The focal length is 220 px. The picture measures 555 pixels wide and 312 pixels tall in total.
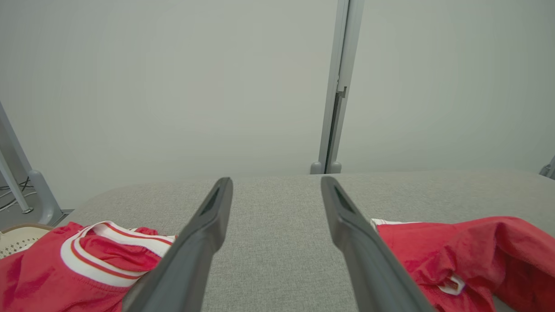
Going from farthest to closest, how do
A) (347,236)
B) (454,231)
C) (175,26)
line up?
1. (175,26)
2. (454,231)
3. (347,236)

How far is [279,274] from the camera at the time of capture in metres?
0.248

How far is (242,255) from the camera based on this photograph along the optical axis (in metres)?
0.272

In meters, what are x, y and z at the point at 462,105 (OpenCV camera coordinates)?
(0.653, -0.179, 0.763)

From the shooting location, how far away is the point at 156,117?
697 mm

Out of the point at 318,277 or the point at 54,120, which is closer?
the point at 318,277

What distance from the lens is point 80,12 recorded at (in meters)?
0.563

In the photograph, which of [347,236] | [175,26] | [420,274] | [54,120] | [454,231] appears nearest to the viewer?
[347,236]

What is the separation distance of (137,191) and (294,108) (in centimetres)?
49.2

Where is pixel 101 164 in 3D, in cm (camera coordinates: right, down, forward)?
(-58.6, 2.9, 74.3)

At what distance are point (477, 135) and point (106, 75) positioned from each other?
1.267 meters

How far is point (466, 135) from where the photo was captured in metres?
0.815

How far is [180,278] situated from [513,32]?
1082 millimetres

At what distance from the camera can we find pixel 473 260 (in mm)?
194

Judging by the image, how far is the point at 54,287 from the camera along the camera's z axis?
17.9 cm

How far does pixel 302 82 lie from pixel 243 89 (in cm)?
18.1

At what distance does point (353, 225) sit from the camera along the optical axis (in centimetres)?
7.4

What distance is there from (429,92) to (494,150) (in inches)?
16.98

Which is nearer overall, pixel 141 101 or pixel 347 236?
pixel 347 236

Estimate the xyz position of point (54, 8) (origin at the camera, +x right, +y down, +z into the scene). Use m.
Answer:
(-0.560, -0.373, 0.551)

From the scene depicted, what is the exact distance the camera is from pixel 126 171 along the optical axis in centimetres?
76.2

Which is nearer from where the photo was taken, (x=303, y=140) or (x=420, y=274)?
(x=420, y=274)

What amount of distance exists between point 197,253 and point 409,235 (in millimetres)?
275
